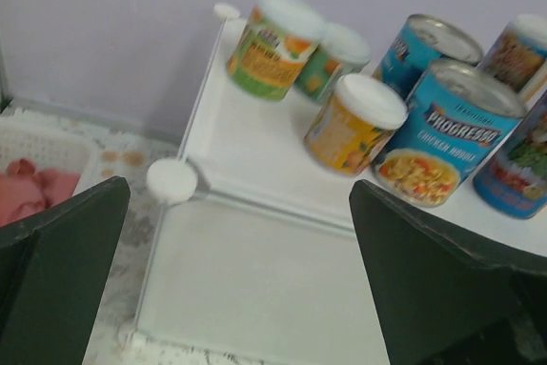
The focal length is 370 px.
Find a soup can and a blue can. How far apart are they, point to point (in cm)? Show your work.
Soup can: pixel (463, 111), depth ≈ 28.4 cm
Blue can: pixel (427, 38), depth ≈ 36.9 cm
Offset in the image plane ≈ 8.1 cm
Depth offset = 36.9 - 28.4 = 8.5 cm
Total distance = √(offset in the image plane² + depth offset²) = √(8.1² + 8.5²) = 11.7 cm
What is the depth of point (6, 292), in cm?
7.7
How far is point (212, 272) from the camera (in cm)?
34.2
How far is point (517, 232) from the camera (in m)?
0.35
